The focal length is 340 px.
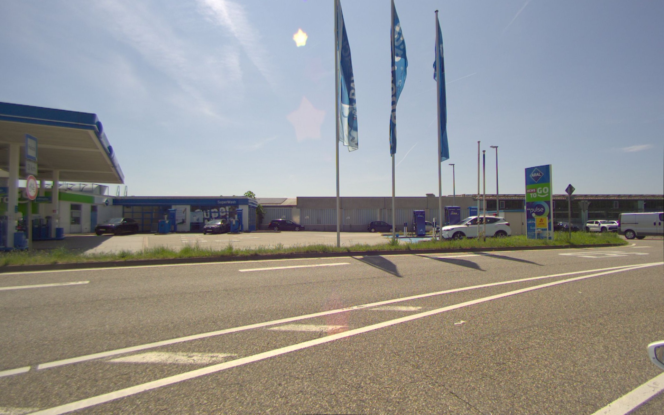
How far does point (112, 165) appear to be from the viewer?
25.0 m

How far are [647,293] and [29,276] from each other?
460 inches

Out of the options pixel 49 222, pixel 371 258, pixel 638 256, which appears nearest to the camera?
pixel 371 258

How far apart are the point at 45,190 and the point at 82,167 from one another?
22.0 ft

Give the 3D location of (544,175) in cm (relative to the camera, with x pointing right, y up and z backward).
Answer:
(1062, 166, -1721)

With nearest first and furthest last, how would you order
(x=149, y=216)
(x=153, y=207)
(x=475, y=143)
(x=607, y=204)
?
1. (x=475, y=143)
2. (x=149, y=216)
3. (x=153, y=207)
4. (x=607, y=204)

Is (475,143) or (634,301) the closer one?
(634,301)

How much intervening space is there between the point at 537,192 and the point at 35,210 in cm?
3188

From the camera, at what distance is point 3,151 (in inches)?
794

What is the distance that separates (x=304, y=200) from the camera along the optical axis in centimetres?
4685

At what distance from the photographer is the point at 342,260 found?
9368 mm

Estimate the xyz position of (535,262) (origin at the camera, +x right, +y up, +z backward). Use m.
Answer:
(5.76, -1.44, -9.76)

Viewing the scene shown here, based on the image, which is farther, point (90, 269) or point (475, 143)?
point (475, 143)

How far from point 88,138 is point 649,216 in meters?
36.6

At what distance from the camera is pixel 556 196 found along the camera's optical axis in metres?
48.4

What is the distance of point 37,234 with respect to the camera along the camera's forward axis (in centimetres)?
2332

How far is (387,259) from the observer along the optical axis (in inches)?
386

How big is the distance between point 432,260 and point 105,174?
31119 mm

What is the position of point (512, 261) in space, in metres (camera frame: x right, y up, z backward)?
(5.10, -1.41, -9.77)

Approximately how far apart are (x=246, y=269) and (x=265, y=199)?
138ft

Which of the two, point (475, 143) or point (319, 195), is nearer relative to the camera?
point (475, 143)

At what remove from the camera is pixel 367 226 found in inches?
1779

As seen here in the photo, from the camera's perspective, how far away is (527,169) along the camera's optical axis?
1803 centimetres
